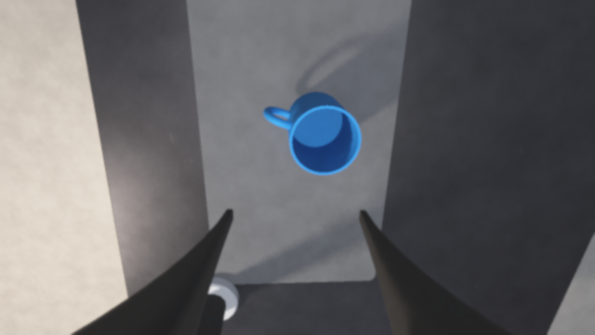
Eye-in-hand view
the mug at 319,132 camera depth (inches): 19
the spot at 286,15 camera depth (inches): 17
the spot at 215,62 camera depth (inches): 17
